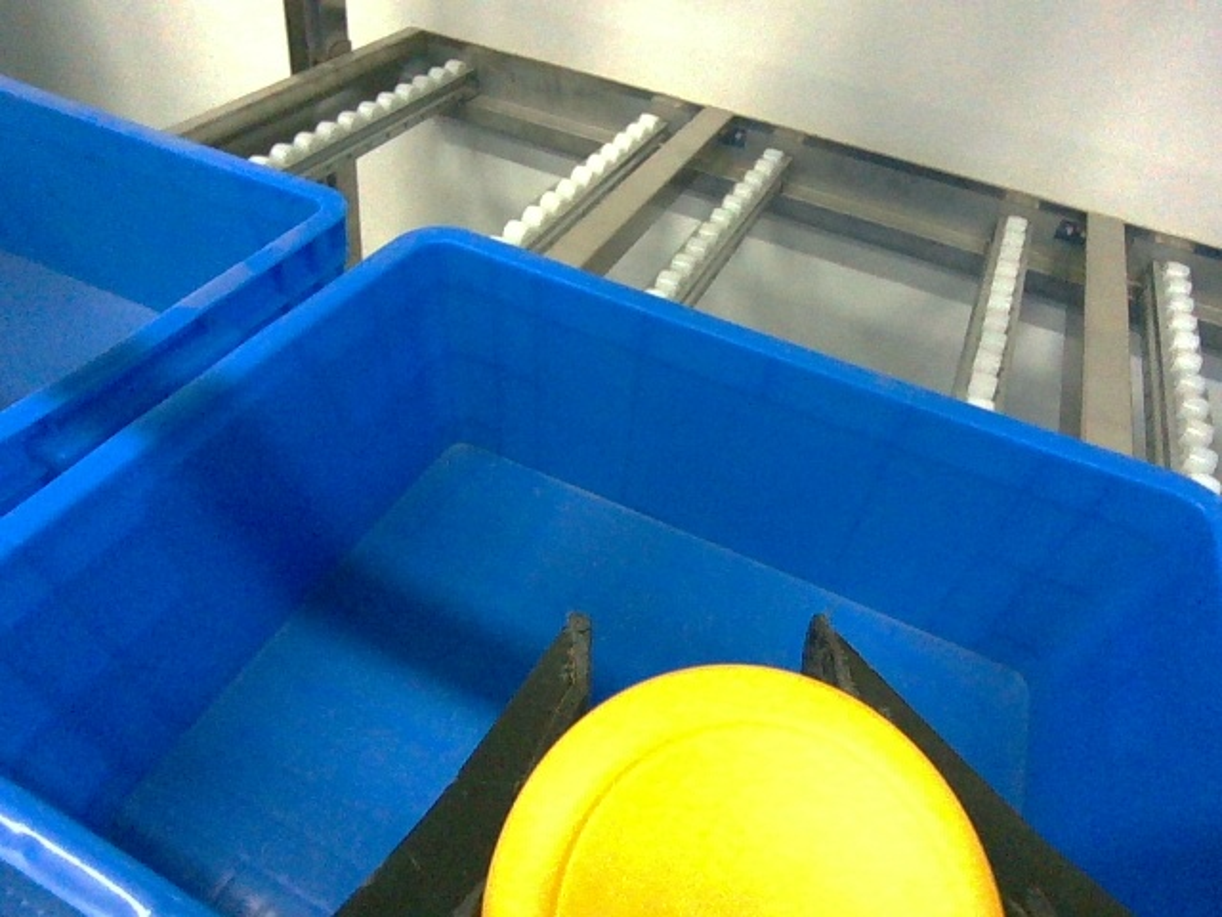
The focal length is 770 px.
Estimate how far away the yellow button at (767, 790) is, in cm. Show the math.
True span ≈ 3.7 cm
Opposite edges: (520, 790), (955, 790)
Span in pixels = 955 − 520 = 435 px
Depth = focal length × true span / span in pixels = 770 × 3.7 / 435 = 6.5 cm
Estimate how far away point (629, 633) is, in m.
0.439
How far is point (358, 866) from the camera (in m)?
0.346
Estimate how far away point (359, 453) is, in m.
0.427
